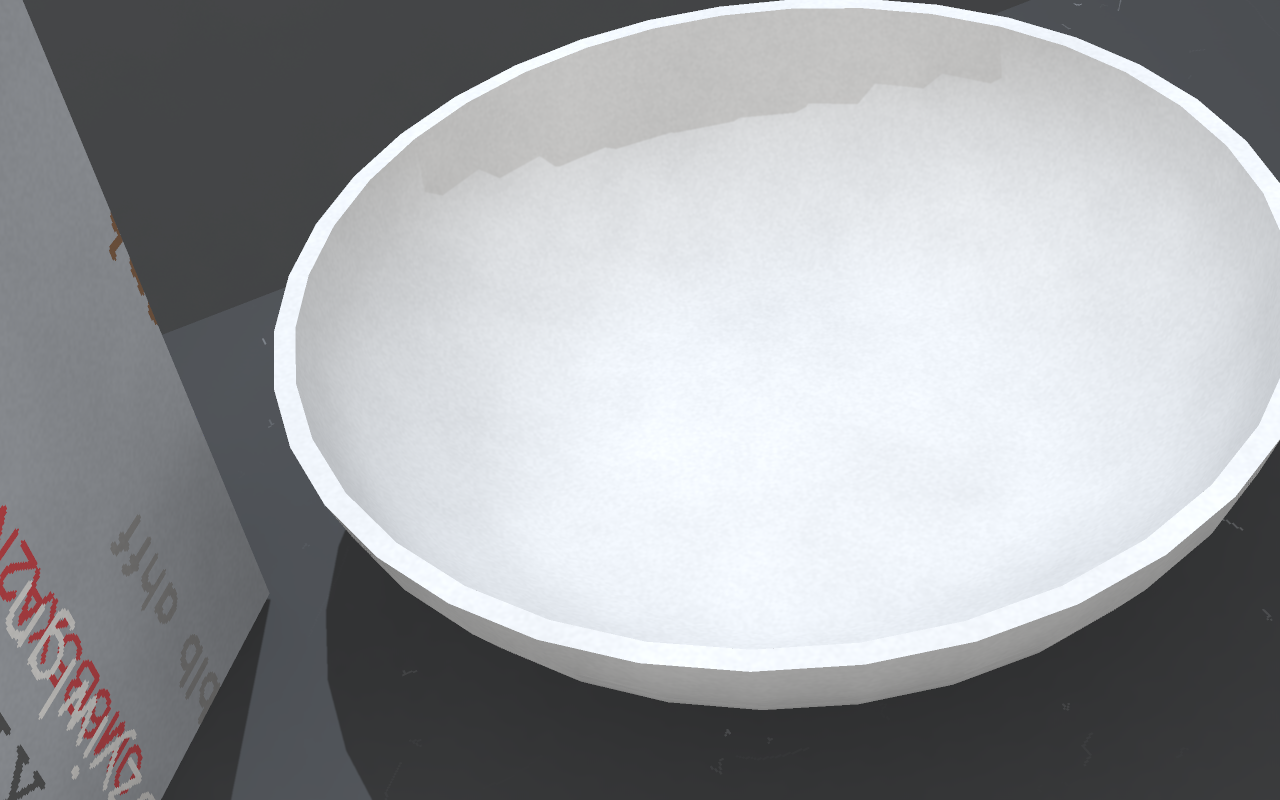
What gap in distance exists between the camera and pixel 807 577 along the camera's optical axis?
231 mm

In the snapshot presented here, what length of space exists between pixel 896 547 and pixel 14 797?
0.119 metres

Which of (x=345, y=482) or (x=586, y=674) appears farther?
(x=345, y=482)

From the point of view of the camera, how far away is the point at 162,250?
652 millimetres

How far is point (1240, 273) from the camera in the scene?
0.230 metres

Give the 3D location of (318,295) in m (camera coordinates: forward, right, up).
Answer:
(0.240, -0.047, 0.015)

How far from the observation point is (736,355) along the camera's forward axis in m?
0.266

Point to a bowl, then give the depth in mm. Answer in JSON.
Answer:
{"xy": [791, 349], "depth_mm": 266}

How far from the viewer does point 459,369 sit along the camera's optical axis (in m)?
0.258

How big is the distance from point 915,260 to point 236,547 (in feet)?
0.390

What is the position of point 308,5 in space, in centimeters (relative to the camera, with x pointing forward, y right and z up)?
(61.9, -12.4, 14.8)

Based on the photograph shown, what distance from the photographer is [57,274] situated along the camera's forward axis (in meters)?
0.188

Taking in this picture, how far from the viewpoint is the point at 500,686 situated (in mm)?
228

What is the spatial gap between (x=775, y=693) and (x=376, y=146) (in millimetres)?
518

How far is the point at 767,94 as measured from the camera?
0.283m

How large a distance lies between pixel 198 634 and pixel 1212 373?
14.4 cm

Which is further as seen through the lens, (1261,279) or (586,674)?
(1261,279)

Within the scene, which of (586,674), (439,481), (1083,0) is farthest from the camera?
(1083,0)
